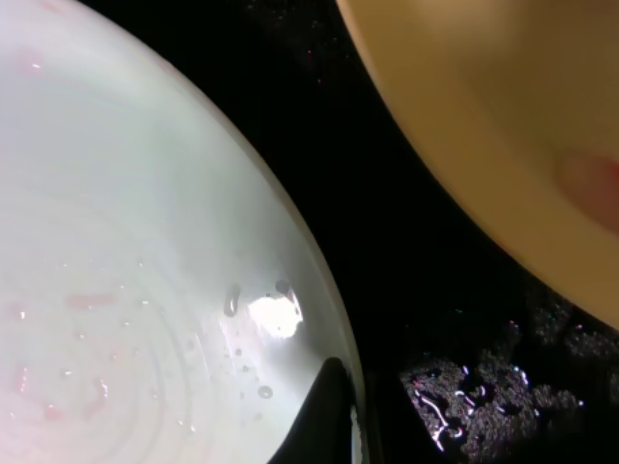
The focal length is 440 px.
Input: is the camera less than 10 cm away from pixel <470, 149>
True or false?
Output: true
Input: From this vantage point, how far off is pixel <27, 281>? Answer in a sentence.
Output: Relative to the camera, pixel <27, 281> sits at a depth of 11.6 cm.
Input: What is the Euclidean distance between pixel <517, 453> and pixel <31, 164>? Answer in a sentence.
Output: The real-world distance between pixel <517, 453> and pixel <31, 164> is approximately 13.0 cm.
Input: How far would I have to move to get from pixel <27, 281> to pixel <297, 33> in a straight line? Answer in a sentence.
Output: The straight-line distance between pixel <27, 281> and pixel <297, 33> is 9.0 cm.
